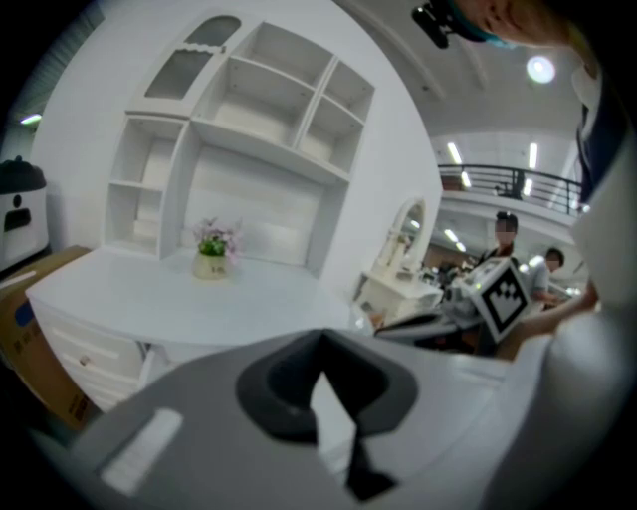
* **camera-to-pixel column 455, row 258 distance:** 456 cm
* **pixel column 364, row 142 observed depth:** 85 cm
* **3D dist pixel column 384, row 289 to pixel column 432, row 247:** 588 cm
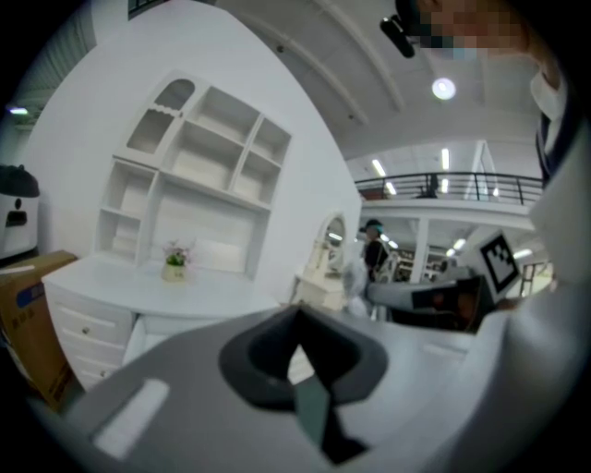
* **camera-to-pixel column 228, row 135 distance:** 84 cm
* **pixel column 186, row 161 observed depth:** 71 cm
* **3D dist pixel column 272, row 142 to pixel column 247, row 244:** 88 cm
